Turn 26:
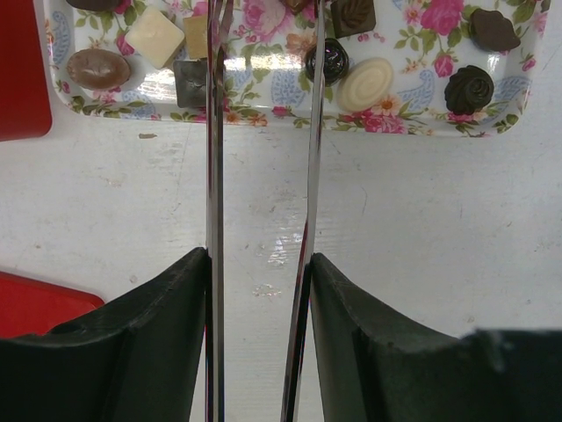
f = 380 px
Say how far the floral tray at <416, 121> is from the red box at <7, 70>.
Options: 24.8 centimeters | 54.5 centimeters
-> 24.8 centimeters
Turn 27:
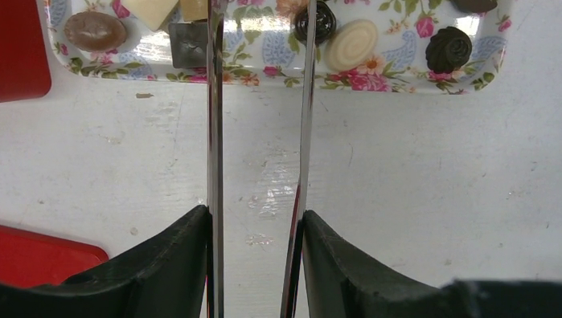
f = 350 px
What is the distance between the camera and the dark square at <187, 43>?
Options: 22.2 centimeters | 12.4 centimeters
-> 22.2 centimeters
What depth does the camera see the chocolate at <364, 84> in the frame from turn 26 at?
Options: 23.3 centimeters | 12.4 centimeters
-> 23.3 centimeters
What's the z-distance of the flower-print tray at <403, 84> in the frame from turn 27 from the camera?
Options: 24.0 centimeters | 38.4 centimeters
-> 24.0 centimeters
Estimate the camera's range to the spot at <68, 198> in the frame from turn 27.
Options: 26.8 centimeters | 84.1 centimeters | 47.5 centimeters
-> 26.8 centimeters
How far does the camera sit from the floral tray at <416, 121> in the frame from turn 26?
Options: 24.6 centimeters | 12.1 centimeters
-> 24.6 centimeters
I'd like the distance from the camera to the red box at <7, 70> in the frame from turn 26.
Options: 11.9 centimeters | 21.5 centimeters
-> 21.5 centimeters
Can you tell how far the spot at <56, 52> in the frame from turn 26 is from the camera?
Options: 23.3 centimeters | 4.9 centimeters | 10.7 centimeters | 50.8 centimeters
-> 23.3 centimeters
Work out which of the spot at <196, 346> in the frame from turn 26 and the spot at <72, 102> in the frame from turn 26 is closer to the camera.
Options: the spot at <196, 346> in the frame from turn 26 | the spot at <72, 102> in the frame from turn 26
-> the spot at <196, 346> in the frame from turn 26
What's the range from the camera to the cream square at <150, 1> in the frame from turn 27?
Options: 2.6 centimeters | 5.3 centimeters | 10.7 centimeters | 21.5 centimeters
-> 21.5 centimeters
